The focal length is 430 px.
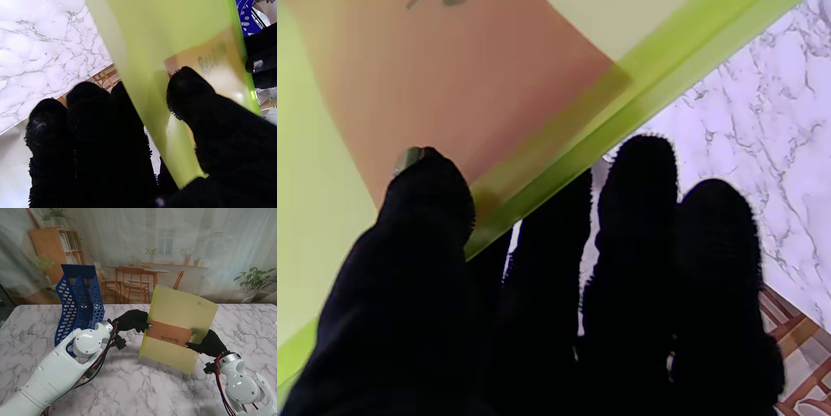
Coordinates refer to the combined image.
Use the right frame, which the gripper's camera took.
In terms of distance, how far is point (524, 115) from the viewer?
5.47 inches

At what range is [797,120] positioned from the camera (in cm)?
29.6

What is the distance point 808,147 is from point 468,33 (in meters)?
0.25

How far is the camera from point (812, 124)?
0.29m

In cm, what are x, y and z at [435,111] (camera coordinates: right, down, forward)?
(-4.2, -3.4, 14.8)

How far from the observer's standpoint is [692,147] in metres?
0.42

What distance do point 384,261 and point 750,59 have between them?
29.8 centimetres

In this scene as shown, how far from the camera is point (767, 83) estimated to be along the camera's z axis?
300 mm

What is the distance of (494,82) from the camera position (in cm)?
14.5

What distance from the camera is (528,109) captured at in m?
0.14

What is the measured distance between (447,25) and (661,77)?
0.09m

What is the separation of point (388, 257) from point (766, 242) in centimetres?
40.1

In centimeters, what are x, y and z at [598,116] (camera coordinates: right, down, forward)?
(1.1, -2.4, 11.4)

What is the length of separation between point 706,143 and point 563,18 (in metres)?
0.28

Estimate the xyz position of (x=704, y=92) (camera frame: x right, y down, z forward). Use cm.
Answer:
(11.8, -9.2, 36.1)

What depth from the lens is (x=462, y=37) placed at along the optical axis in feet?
0.50

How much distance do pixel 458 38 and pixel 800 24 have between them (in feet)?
0.67

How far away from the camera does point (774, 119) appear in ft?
1.03
